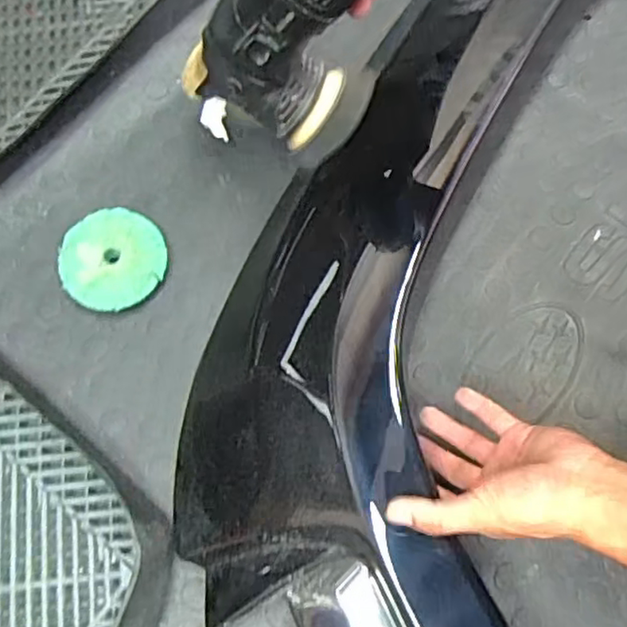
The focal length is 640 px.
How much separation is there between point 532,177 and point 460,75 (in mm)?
134

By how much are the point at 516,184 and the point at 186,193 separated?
32.3cm

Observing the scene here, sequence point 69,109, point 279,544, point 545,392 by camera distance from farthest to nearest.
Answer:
point 69,109, point 545,392, point 279,544

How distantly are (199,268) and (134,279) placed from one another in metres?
0.060

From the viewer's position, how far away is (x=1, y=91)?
67.2 centimetres

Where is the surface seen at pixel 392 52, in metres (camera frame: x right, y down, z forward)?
(0.074, -0.243, 0.591)

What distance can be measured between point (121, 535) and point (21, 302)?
23.0 centimetres

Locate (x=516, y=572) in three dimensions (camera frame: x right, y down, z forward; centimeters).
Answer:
(16.3, 20.9, 51.3)

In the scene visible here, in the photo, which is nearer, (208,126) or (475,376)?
(475,376)

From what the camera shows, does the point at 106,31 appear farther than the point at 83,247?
Yes

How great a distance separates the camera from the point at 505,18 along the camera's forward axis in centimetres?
57.7

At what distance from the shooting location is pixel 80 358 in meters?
0.570

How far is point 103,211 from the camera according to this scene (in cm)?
59.5

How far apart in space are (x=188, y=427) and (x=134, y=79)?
1.170ft

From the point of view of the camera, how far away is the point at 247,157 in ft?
2.064

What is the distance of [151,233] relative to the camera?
23.28 inches

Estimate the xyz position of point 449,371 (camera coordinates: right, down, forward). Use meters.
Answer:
(0.121, 0.051, 0.562)

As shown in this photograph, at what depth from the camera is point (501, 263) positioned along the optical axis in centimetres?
59.7

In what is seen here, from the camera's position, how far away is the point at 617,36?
666mm

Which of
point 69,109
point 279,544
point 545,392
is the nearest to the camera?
point 279,544

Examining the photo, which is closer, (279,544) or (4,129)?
(279,544)

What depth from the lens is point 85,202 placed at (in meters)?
0.615

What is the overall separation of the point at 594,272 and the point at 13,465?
21.74 inches
